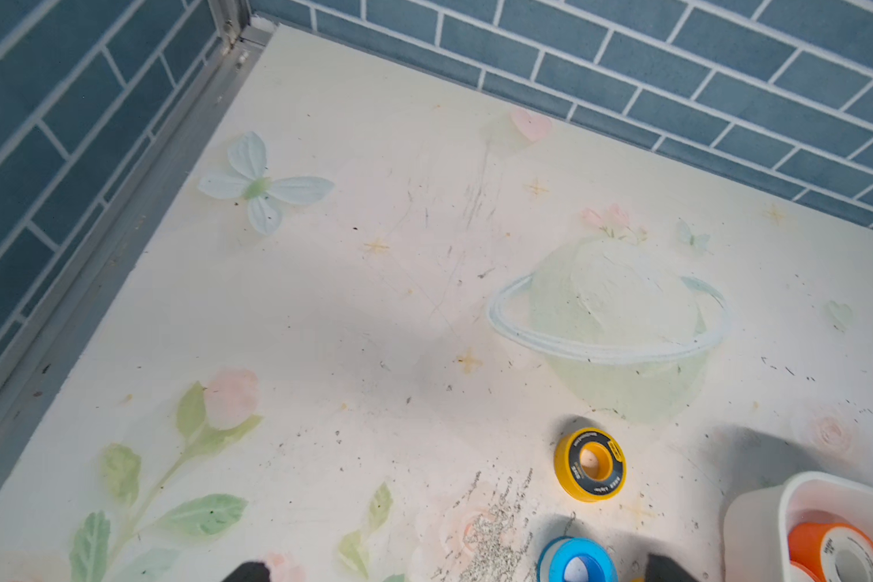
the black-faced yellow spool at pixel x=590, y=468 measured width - 5.9 cm.
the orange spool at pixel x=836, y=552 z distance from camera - 32.1 cm.
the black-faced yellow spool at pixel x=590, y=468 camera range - 32.9 cm.
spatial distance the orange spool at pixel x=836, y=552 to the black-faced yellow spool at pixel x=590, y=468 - 21.2 cm.
